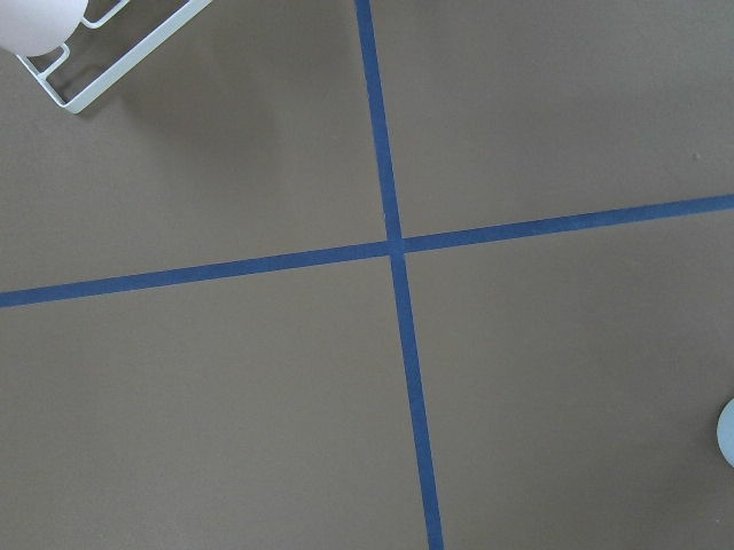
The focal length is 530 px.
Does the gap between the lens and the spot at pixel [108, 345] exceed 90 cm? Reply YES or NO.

NO.

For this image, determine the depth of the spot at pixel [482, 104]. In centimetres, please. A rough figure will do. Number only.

36

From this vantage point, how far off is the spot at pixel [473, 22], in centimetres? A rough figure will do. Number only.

36

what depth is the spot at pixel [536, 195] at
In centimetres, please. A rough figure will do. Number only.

36

